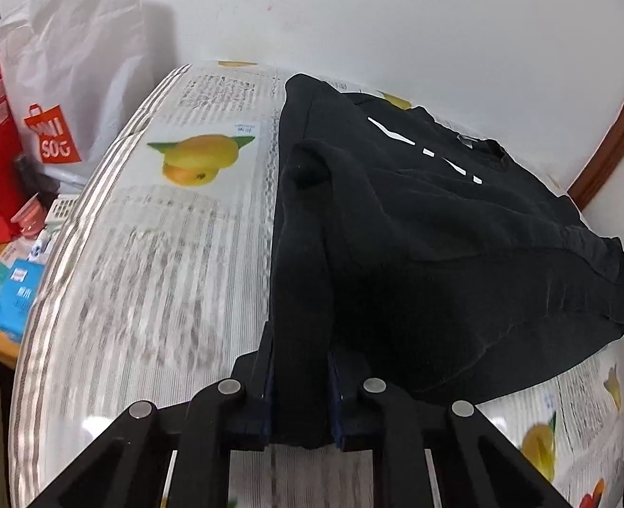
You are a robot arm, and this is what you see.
(1) Given the spot at <428, 66> and the spot at <182, 22>, return the one farther from the camera.
Solution: spot at <428, 66>
(2) Where along the depth axis is the spot at <414, 192>, counting from the camera? I need it in centimeters.
Solution: 18.8
(3) Distance of the spot at <497, 152> from the lens? I need it in centimeters.
Solution: 37.3
(4) At what distance from the camera does the spot at <104, 254> appear? I need it in centimeters.
Solution: 13.5
(5) I want to know how far the spot at <189, 116> is from the spot at <182, 22>. I need it in centimeters.
Solution: 21.7
(6) Could you tell me how far apart the spot at <497, 152> and the spot at <104, 254> really are? I need it in centimeters.
Solution: 50.4
(7) Tell me the distance from the viewpoint to the spot at <390, 149>. I need it in centimeters.
Solution: 22.9
